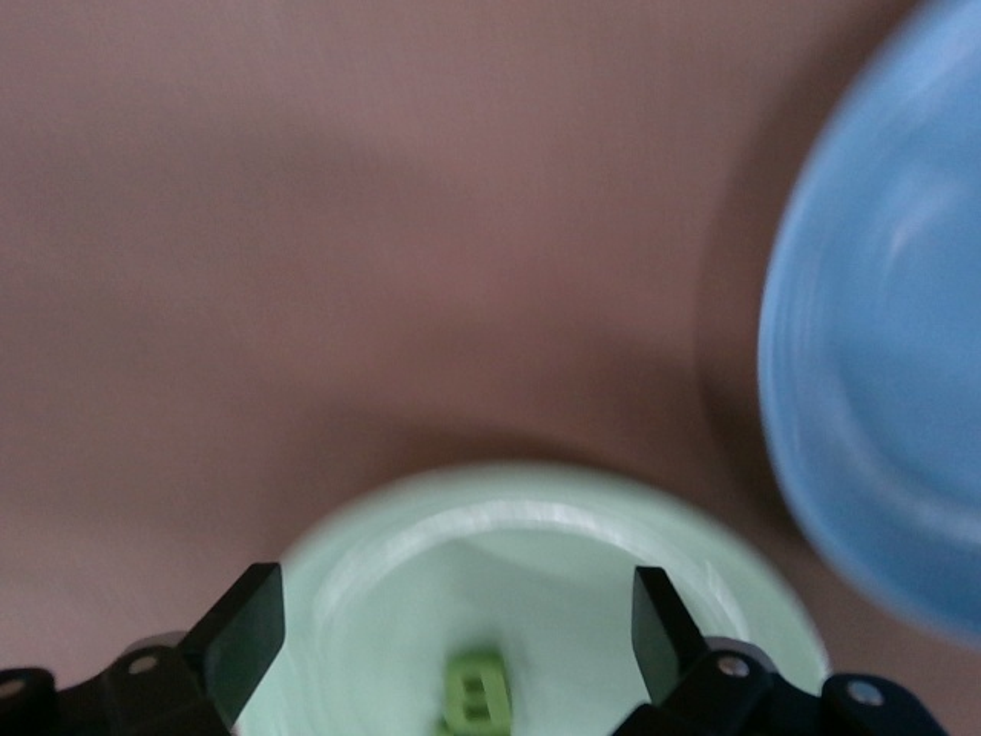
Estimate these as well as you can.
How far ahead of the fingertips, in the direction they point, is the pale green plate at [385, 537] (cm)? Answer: About 2.8 centimetres.
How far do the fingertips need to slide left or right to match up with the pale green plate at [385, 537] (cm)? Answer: Probably 2.5 centimetres to the left.
